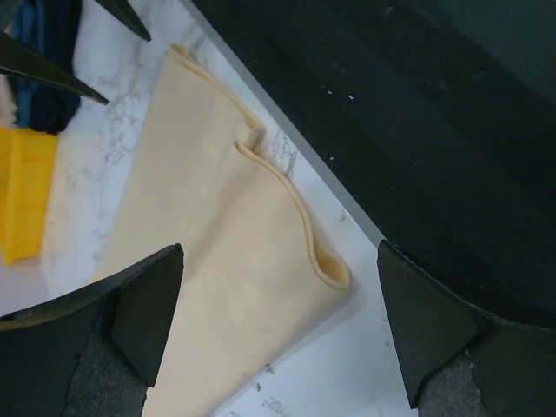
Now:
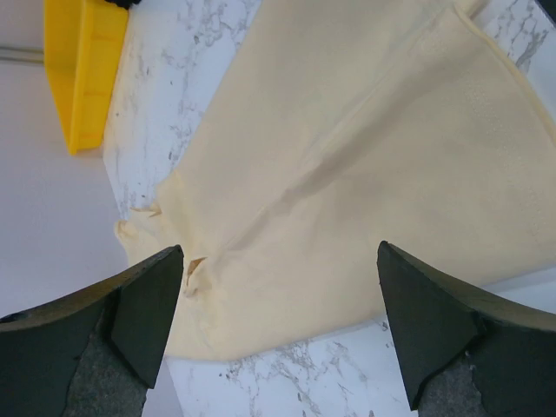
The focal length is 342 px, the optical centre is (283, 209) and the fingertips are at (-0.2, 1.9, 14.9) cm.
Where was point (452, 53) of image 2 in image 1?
[241, 170]
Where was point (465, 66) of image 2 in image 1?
[255, 177]
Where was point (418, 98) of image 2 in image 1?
[236, 199]
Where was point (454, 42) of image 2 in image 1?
[240, 164]
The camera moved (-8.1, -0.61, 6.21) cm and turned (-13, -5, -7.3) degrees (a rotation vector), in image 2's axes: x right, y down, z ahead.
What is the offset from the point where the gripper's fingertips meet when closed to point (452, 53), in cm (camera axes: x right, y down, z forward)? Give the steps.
Match in image 1: (241, 170)
Lens distortion: small
Corrected for the turn = (241, 170) rotated by (13, 5, 7.3) degrees = (280, 85)
Disparity in x = 280 - 452 = -172 px
Pixels from centre = 280 - 283 = -3 px
Depth = (focal length · move right - pixels from centre · move ahead) / disparity = (342 · (-8.1) - (-3) · 6.21) / (-172) = (-2770.2 - (-18.63)) / (-172) = -2751.57 / (-172) = 16.0 cm
Right of the camera = (x - centre x) · depth / focal length = (452 - 283) · 16.0 / 342 = 7.9 cm
Down from the camera = (y - centre y) · depth / focal length = (53 - 209) · 16.0 / 342 = -7.3 cm
From the fingertips = (right, down, depth) - fingertips = (7.9, -7.3, 16.0) - (-0.2, 1.9, 14.9) = (8.1, -9.2, 1.1) cm
Between the fingers? no
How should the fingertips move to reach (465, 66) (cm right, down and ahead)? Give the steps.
Match in image 1: (255, 177)
Lens distortion: small
Corrected for the turn = (255, 177) rotated by (13, 5, 7.3) degrees = (294, 94)
Disparity in x = 294 - 465 = -171 px
Pixels from centre = 294 - 283 = 11 px
Depth = (focal length · move right - pixels from centre · move ahead) / disparity = (342 · (-8.1) - 11 · 6.21) / (-171) = (-2770.2 - 68.31) / (-171) = -2838.51 / (-171) = 16.6 cm
Right of the camera ≈ 9.0 cm
Down from the camera ≈ -7.1 cm
From the fingertips = (right, down, depth) - fingertips = (9.0, -7.1, 16.6) - (-0.2, 1.9, 14.9) = (9.2, -9.0, 1.7) cm
Between the fingers? no
